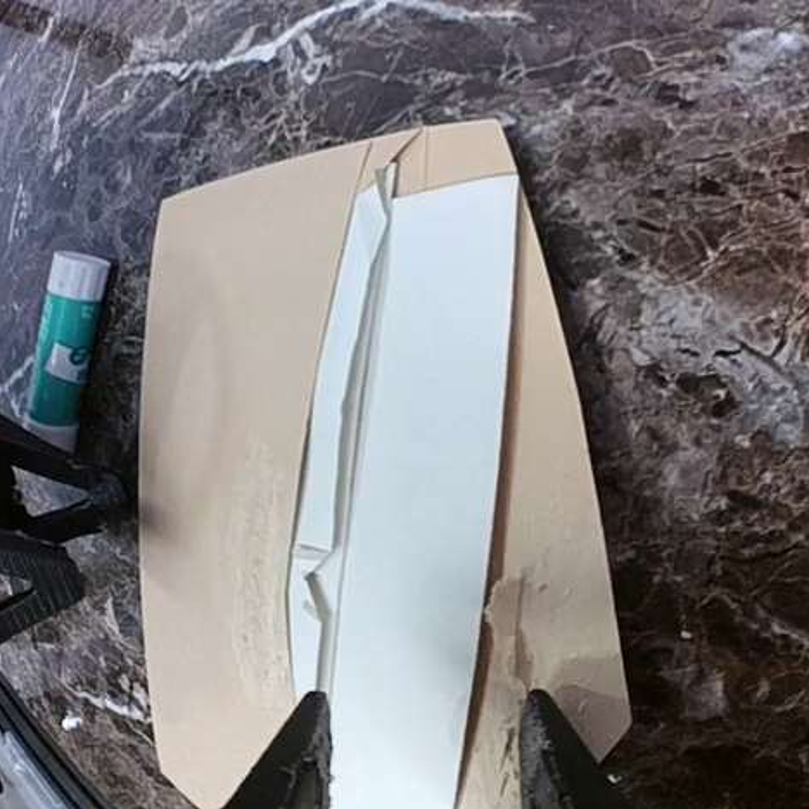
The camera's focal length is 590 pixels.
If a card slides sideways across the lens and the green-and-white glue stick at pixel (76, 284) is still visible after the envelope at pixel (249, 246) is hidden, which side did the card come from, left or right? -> Right
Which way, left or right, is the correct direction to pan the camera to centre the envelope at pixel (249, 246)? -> Left
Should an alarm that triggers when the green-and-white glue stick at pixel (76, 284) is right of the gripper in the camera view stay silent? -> Yes
